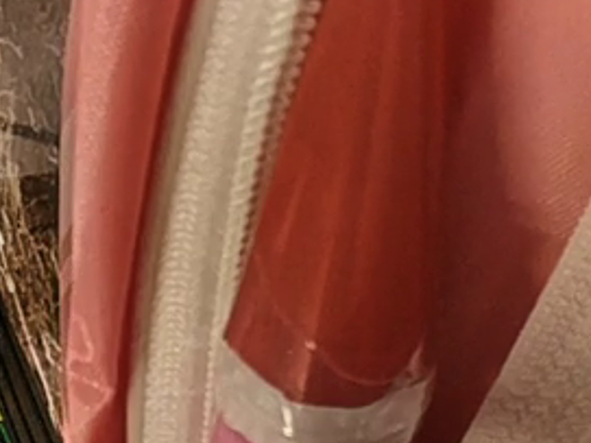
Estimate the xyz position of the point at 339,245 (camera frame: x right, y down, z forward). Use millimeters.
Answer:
(4, 2, 68)

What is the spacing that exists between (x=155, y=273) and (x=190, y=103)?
22mm

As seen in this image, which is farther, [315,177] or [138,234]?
[138,234]

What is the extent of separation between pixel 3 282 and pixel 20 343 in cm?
3.3

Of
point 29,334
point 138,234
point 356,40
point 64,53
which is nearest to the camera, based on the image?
point 356,40

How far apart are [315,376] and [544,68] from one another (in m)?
0.037

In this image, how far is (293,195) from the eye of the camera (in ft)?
0.230

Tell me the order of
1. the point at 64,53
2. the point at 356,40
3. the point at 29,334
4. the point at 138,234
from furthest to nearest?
1. the point at 29,334
2. the point at 64,53
3. the point at 138,234
4. the point at 356,40

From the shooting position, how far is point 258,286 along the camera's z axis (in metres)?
0.073

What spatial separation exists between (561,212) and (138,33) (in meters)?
0.049

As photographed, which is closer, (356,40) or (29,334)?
(356,40)

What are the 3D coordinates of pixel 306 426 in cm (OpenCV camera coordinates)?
(0.1, 2.0, 7.1)

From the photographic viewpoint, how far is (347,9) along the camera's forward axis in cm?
6.5

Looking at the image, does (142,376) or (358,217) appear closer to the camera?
(358,217)

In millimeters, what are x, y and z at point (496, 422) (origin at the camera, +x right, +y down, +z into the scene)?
(22, 22, 79)

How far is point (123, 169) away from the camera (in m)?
0.087

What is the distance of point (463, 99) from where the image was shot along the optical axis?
2.94 inches

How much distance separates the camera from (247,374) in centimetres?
7.4

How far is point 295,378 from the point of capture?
0.071m

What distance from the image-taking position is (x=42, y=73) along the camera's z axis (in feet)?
0.742

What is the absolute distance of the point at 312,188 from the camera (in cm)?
6.9
